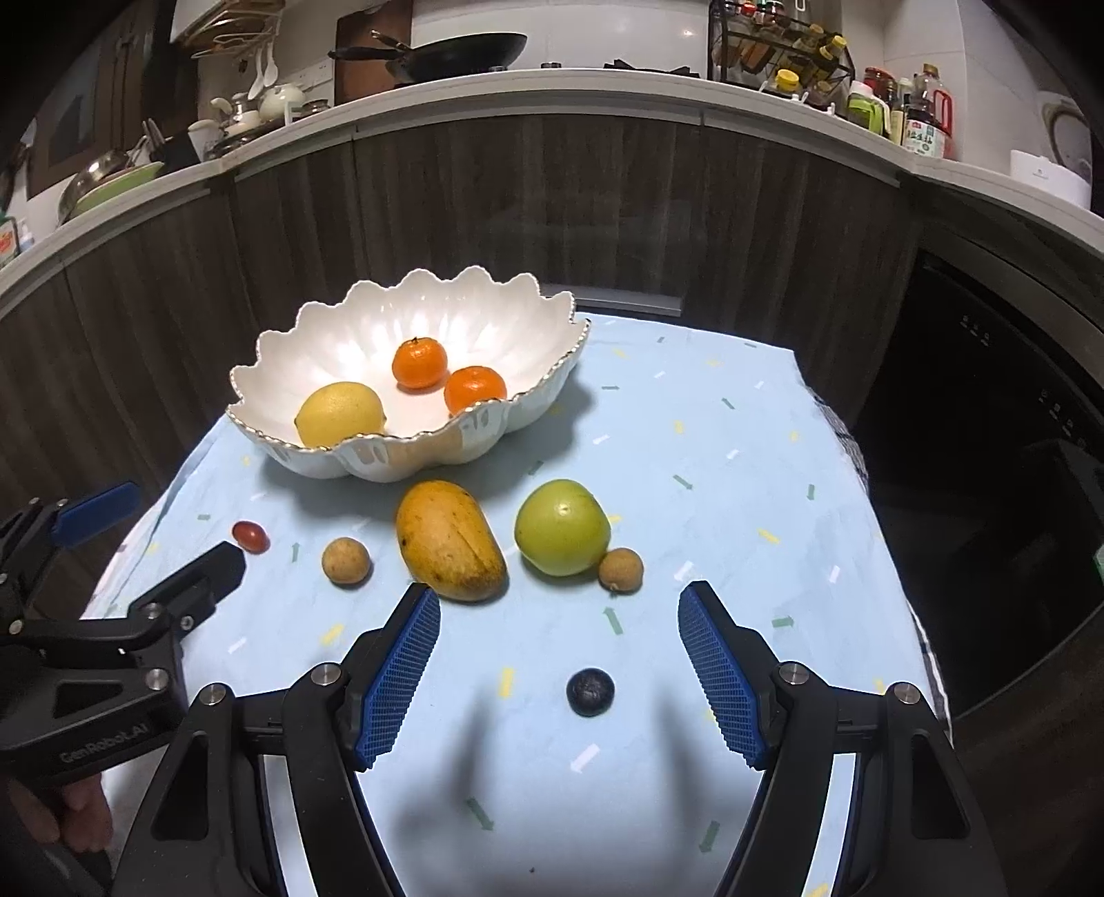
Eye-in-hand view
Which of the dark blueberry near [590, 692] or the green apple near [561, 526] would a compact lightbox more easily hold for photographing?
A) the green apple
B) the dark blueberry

B

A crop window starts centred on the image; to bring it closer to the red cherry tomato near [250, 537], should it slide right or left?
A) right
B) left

B

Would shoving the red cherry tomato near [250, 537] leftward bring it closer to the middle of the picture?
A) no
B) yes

A

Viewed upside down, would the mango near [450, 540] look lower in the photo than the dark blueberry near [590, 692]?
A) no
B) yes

B

